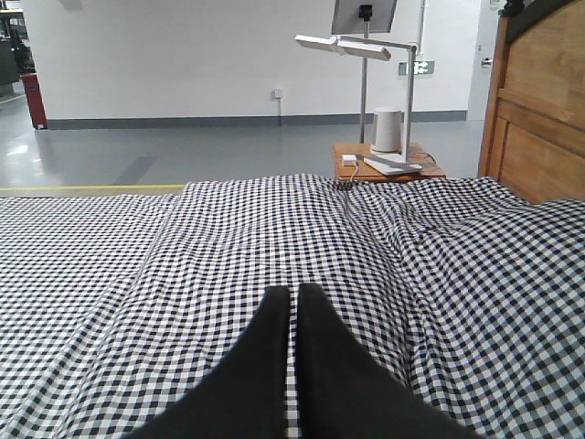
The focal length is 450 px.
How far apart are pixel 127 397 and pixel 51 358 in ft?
0.869

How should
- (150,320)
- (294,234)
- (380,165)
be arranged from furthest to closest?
(380,165) → (294,234) → (150,320)

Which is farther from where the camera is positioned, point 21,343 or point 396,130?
point 396,130

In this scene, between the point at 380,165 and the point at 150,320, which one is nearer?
the point at 150,320

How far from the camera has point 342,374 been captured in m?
0.085

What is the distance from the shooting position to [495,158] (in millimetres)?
1455

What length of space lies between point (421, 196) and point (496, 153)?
0.304 metres

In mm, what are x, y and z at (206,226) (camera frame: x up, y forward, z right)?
(-53, 1152, -221)

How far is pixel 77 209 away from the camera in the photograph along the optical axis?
1.402 meters

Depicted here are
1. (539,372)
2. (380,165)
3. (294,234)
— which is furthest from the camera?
(380,165)

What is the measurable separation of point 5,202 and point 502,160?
62.92 inches

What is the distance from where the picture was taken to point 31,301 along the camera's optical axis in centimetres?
95.3

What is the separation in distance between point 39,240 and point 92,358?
1.869 feet

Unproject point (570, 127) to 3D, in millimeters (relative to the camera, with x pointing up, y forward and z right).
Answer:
(177, 1033, 629)

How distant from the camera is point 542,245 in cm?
76.9

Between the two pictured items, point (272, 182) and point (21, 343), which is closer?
point (21, 343)

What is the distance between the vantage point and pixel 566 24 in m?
1.058

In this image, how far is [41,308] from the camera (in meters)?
0.926

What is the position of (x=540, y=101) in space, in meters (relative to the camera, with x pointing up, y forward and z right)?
(0.265, 1.165, 0.632)

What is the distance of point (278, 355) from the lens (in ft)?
0.302

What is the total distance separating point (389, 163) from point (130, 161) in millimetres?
2545

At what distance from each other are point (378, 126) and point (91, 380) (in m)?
1.512

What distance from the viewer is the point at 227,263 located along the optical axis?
94.2 cm
